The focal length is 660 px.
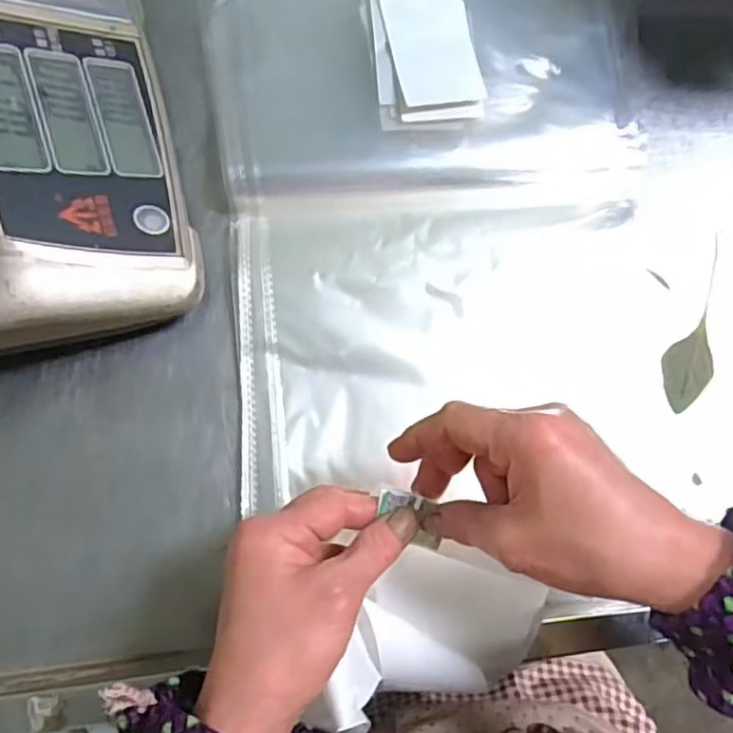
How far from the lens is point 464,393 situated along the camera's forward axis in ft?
1.386

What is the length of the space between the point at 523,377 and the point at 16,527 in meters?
0.321

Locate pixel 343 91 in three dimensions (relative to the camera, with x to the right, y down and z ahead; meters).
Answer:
(-0.014, -0.180, 0.452)

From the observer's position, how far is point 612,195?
457mm

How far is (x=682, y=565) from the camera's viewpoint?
0.246 meters

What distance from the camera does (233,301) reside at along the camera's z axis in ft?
1.401

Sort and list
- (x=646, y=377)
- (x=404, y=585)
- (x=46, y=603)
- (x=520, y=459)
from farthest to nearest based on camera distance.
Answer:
(x=646, y=377) → (x=46, y=603) → (x=404, y=585) → (x=520, y=459)

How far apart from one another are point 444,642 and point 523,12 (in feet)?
1.376

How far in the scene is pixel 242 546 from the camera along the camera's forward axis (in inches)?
11.49

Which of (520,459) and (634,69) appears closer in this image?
(520,459)

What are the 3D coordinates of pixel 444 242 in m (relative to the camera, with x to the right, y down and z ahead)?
(0.052, -0.080, 0.438)

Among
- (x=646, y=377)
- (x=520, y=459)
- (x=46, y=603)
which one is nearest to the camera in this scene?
(x=520, y=459)

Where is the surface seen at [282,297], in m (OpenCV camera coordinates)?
(-0.052, -0.042, 0.423)

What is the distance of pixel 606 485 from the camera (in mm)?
260

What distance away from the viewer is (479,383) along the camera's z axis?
42.5 cm

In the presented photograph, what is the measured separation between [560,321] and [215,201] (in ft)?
0.791

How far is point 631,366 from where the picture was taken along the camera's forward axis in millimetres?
442

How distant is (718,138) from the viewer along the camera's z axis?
483 millimetres

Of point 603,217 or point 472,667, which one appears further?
point 603,217

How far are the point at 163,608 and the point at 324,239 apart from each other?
0.802ft

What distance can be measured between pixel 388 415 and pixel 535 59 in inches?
10.52

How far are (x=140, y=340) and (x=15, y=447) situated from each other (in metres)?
0.095
